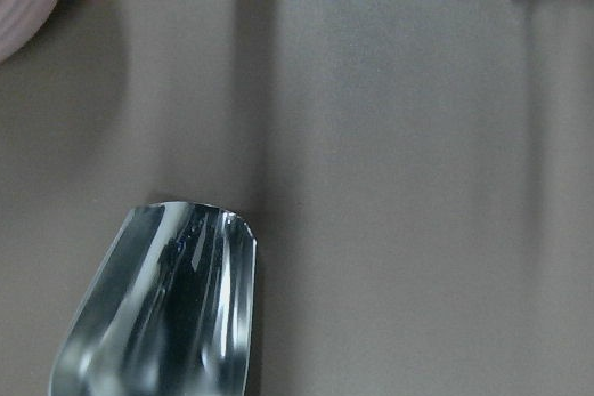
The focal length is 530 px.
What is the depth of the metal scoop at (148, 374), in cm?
26.4
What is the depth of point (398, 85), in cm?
29.2
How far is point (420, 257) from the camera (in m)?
0.295
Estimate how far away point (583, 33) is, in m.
0.288
